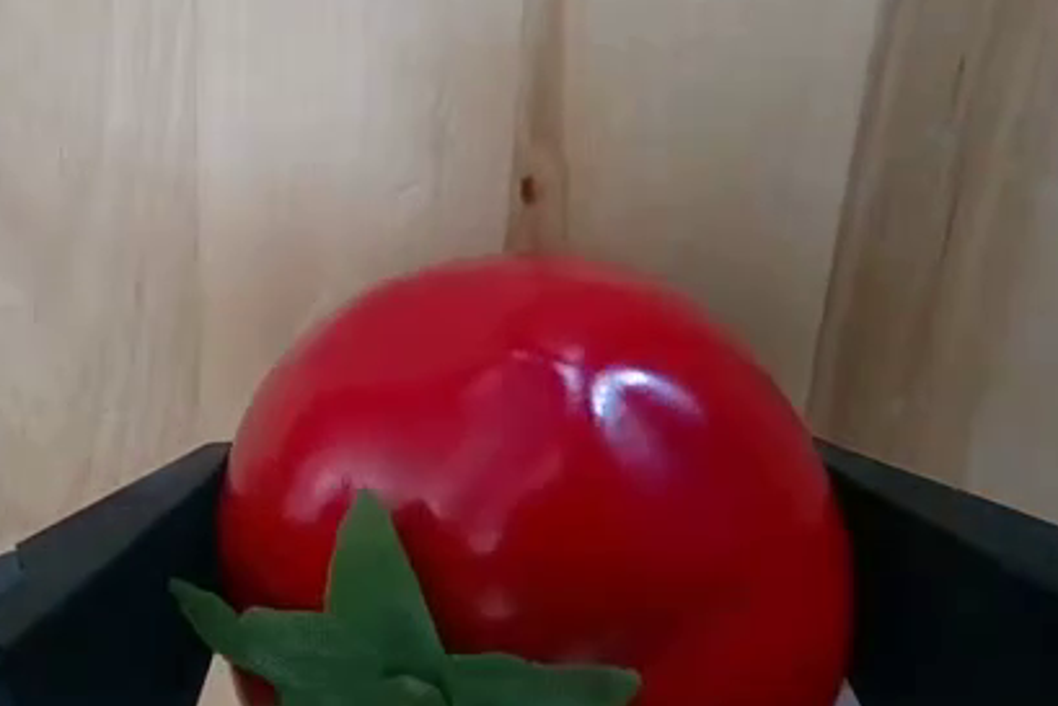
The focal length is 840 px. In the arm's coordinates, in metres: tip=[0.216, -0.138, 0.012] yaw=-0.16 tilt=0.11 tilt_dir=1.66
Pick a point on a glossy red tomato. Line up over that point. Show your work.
Glossy red tomato: pixel (526, 394)
Where the gripper would land: (503, 487)
Offset right in the image ~ -0.001 m
Offset up in the image ~ 0.023 m
Image right, in the arm's axes = (cos(yaw), sin(yaw)) = (cos(-0.16), sin(-0.16)) = (0.987, -0.159)
Image up, in the arm's axes = (-sin(yaw), cos(yaw)) = (0.159, 0.987)
Move = offset right * image right + offset up * image up = -0.001 * (0.987, -0.159) + 0.023 * (0.159, 0.987) = (0.003, 0.023) m
Goal = tip + move = (0.216, -0.138) + (0.003, 0.023) = (0.219, -0.115) m
Length of the move = sqrt(0.003**2 + 0.023**2) = 0.023 m
Already lined up (within 0.02 m)? 0.023 >= 0.02, so no
